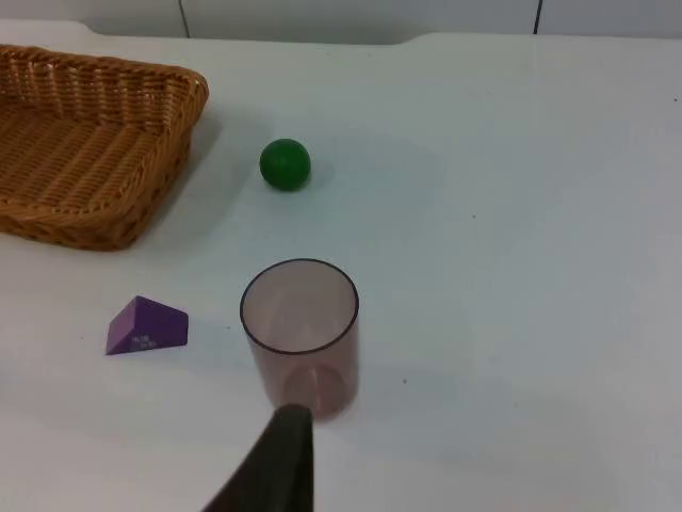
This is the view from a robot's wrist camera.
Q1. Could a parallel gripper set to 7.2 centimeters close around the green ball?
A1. Yep

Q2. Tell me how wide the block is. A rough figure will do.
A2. About 4 centimeters

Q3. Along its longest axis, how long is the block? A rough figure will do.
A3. About 6 centimeters

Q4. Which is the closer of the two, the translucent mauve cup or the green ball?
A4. The translucent mauve cup

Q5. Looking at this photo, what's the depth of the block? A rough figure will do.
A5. About 45 centimeters

